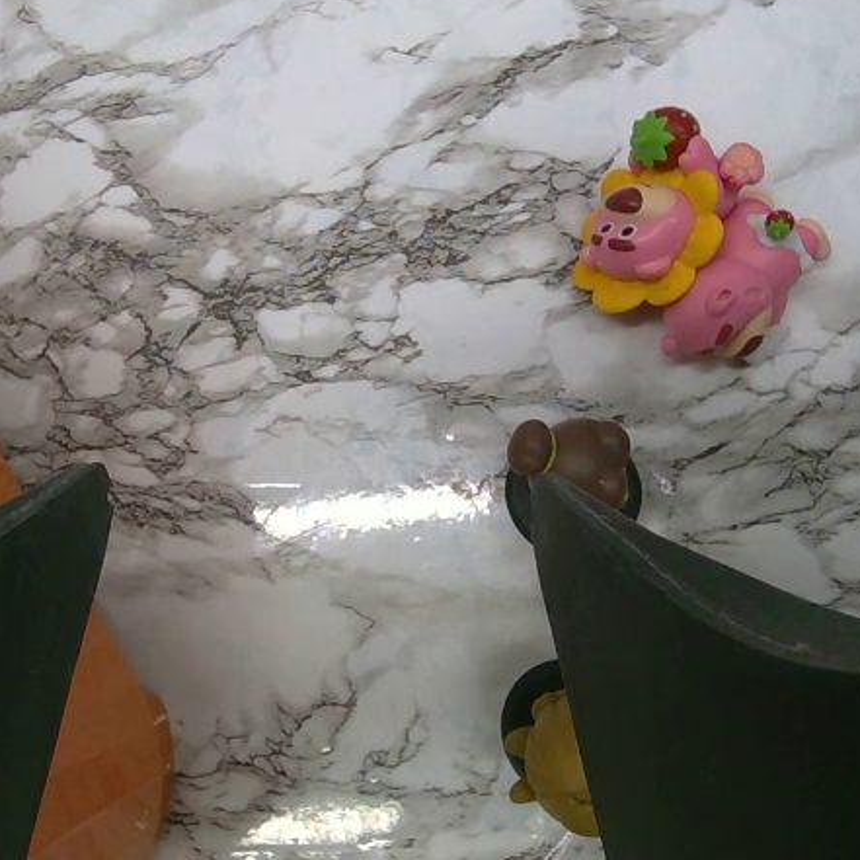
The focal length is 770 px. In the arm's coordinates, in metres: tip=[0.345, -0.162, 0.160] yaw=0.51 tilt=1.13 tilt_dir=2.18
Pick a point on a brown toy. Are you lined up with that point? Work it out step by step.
Brown toy: pixel (586, 451)
Where the gripper would land, going straight down: (407, 541)
Gap right in the picture ≈ 0.061 m
Gap up in the picture ≈ 0.022 m
Picture right, in the arm's axes = (cos(yaw), sin(yaw)) = (cos(0.51), sin(0.51)) = (0.873, 0.488)
Picture up, in the arm's axes = (-sin(yaw), cos(yaw)) = (-0.488, 0.873)
Move = gap right × picture right + gap up × picture up = 0.061 × (0.873, 0.488) + 0.022 × (-0.488, 0.873) = (0.043, 0.049) m
Target = tip + move = (0.345, -0.162) + (0.043, 0.049) = (0.388, -0.113) m
Length of the move = √(0.043² + 0.049²) = 0.065 m
Lined up (within 0.02 m)? 0.065 ≥ 0.02, so no
